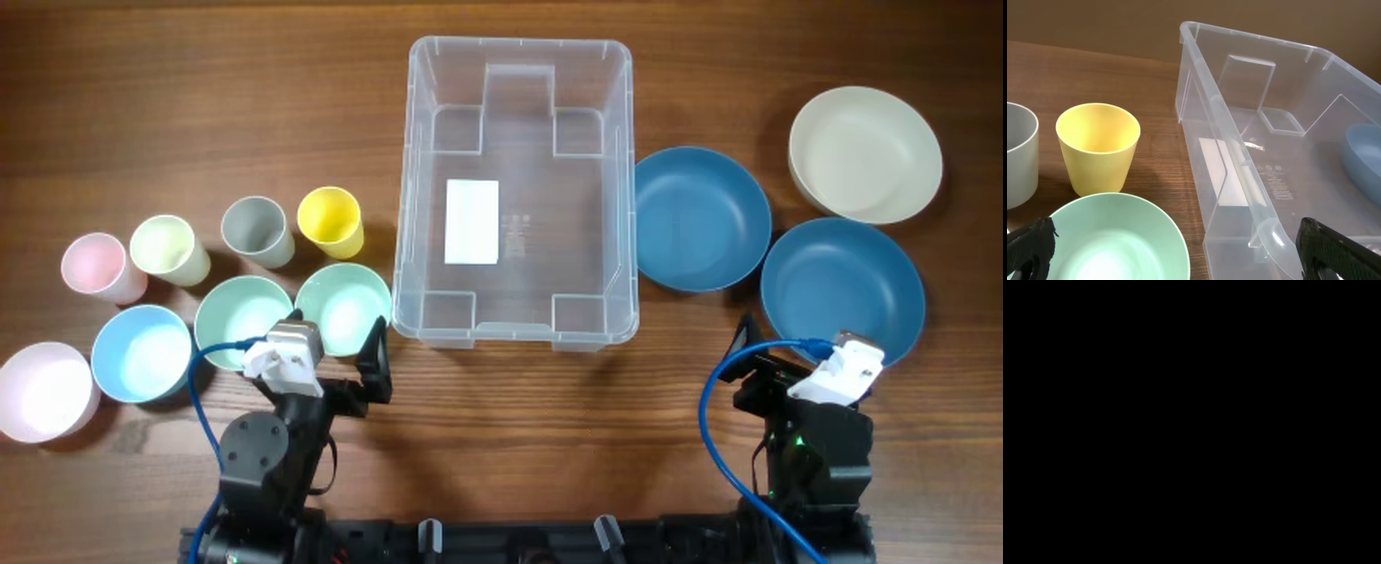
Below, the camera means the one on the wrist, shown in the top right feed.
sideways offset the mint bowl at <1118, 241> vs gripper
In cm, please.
Just about 5.6 centimetres to the left.
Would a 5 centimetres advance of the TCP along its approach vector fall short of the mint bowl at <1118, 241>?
yes
